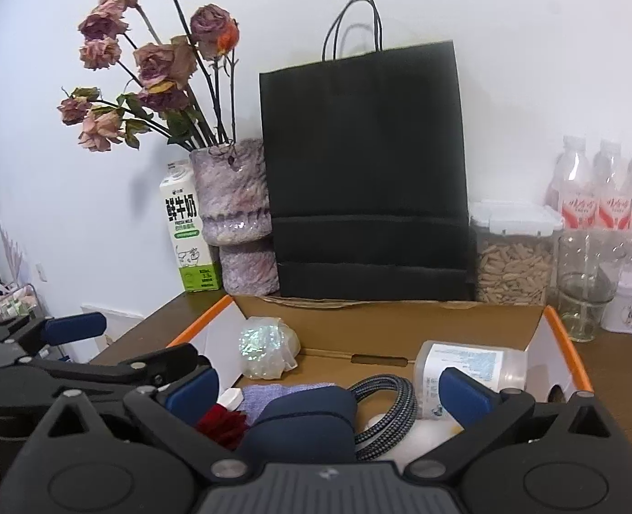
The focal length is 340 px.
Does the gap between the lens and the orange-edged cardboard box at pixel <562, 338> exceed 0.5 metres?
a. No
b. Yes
a. No
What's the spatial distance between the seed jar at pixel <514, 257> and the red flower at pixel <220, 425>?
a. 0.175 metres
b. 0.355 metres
b. 0.355 metres
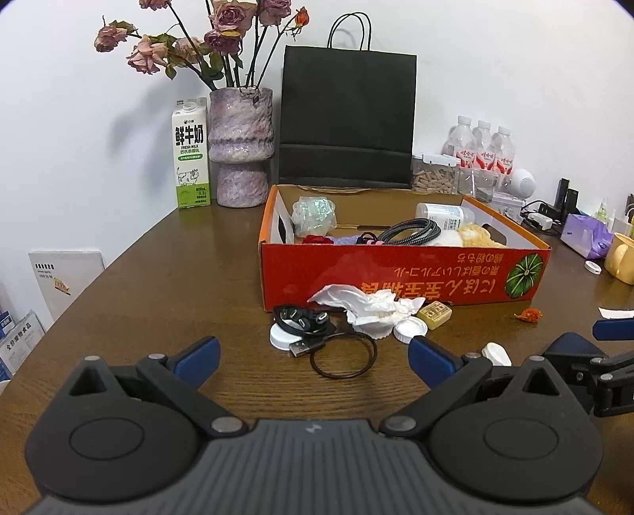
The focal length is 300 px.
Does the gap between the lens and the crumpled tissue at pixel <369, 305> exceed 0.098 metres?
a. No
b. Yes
b. Yes
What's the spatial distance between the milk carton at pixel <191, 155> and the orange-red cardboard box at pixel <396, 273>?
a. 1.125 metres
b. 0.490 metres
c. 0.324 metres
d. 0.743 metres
b. 0.490 metres
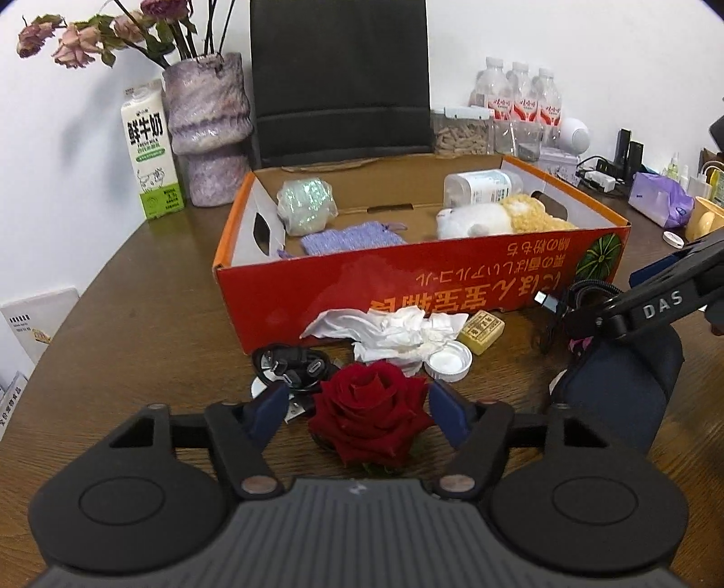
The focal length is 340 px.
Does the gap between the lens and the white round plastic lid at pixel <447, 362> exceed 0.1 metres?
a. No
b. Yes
b. Yes
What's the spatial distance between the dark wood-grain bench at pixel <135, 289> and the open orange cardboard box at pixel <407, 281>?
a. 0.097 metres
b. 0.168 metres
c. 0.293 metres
c. 0.293 metres
